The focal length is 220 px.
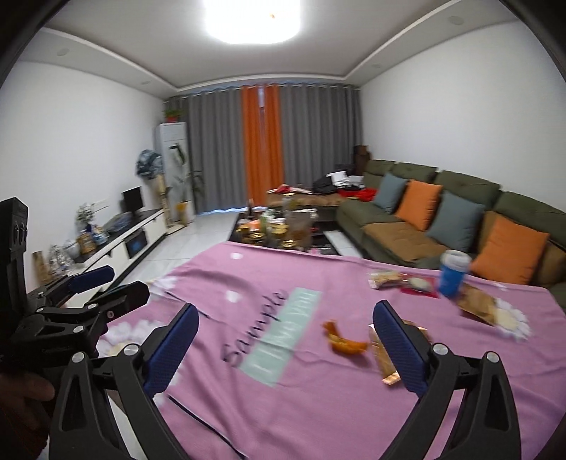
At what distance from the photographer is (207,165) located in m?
3.46

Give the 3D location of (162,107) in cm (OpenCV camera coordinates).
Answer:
(-219.6, -247.8, 285.7)

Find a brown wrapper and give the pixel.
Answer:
(476, 304)

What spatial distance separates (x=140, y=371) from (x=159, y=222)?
3.02m

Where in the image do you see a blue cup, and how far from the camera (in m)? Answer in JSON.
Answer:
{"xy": [453, 272], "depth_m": 0.288}

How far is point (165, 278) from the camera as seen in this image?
1.301 feet

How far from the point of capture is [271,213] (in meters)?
1.70

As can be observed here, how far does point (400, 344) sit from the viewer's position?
0.07m

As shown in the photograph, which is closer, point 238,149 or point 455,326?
point 455,326

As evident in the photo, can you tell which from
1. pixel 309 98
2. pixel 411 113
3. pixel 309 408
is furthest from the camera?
pixel 309 98

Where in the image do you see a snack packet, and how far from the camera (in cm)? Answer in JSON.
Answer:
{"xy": [386, 279], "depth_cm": 36.0}

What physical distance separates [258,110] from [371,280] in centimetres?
370.3

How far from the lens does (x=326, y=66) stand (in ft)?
8.12

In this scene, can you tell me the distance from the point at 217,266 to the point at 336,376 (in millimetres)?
326

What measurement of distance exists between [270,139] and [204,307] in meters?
3.60

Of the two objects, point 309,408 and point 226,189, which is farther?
point 226,189

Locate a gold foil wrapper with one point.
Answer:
(384, 357)

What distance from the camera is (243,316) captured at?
11.98 inches

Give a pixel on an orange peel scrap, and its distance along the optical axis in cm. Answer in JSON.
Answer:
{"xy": [345, 341], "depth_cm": 24.4}

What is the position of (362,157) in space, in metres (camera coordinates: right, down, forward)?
(1.280, -1.458, 3.244)

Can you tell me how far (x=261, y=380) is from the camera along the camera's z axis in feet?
0.67

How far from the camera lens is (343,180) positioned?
9.456 feet
